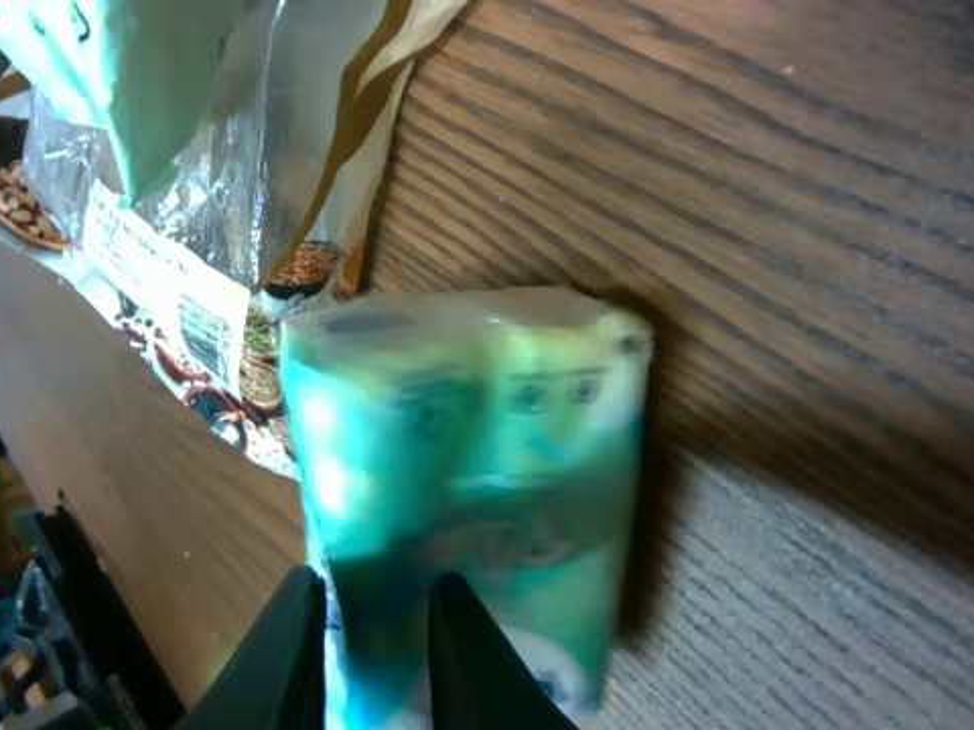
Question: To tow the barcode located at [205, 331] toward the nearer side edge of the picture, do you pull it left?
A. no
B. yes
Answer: B.

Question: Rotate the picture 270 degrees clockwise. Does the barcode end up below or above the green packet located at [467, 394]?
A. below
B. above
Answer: A.

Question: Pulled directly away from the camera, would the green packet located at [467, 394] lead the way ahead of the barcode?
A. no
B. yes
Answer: A.

